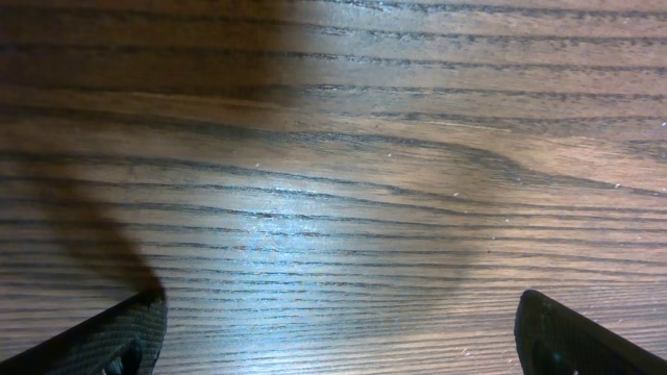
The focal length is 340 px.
So how far away from us is the point at (322, 302) in this picture (centimeters)?
Answer:
11.0 cm.
farther from camera: the point at (180, 238) than the point at (646, 310)? Reply YES or NO.
Answer:
NO.
Depth of the point at (28, 141) from the viewer (centimeters)?
Answer:
6.9 cm.
Checking: how far is the point at (622, 301) from the point at (300, 291) (centimeters)?
Answer:
14.3 cm.
